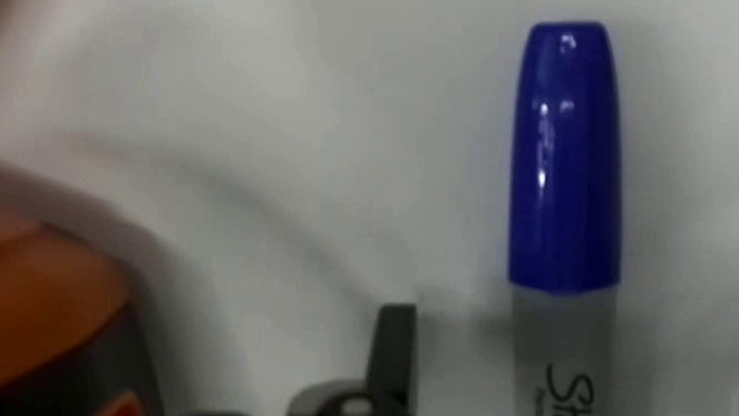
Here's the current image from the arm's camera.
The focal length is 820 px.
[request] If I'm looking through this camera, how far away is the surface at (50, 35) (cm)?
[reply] approx. 16.6 cm
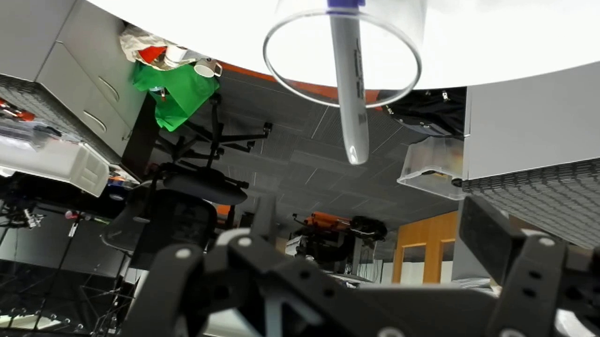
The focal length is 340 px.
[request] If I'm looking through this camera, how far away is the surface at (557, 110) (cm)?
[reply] approx. 90.0 cm
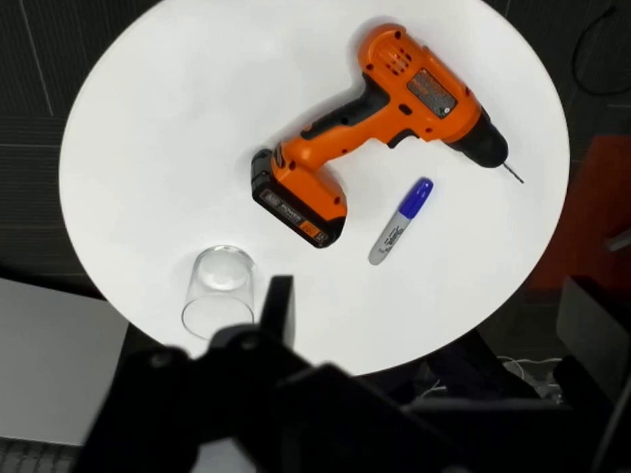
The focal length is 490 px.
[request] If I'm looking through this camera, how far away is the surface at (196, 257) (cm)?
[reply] approx. 62.2 cm
